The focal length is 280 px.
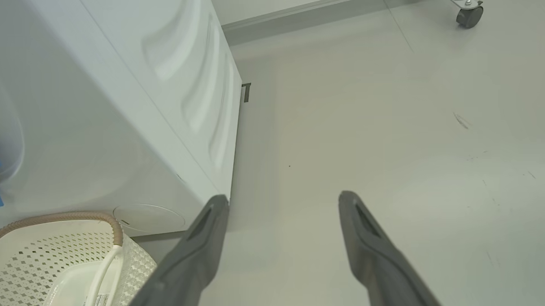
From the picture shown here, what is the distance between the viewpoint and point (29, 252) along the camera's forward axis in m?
0.464

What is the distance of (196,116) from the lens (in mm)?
439

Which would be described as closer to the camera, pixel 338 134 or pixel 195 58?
pixel 195 58

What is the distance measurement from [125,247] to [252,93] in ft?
1.540

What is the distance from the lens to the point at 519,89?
21.08 inches

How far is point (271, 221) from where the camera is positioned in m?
0.495

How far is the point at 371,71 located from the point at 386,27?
190 mm

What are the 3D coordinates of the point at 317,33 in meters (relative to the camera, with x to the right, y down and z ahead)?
(0.131, -0.354, 0.824)

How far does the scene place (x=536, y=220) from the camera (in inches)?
15.00

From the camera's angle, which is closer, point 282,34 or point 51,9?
point 51,9

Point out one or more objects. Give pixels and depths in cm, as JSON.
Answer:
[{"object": "washing machine", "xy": [121, 76], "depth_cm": 29.3}, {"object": "basket", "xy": [36, 285], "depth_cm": 47.4}]

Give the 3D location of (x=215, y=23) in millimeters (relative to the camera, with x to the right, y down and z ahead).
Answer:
(-119, -271, 591)

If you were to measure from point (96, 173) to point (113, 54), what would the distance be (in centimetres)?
16.0

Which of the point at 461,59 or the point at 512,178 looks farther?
the point at 461,59

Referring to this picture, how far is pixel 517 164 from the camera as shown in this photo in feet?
1.453

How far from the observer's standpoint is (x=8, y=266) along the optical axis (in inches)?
17.49

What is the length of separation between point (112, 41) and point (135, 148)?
115mm

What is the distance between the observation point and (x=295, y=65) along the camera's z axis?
2.474 ft
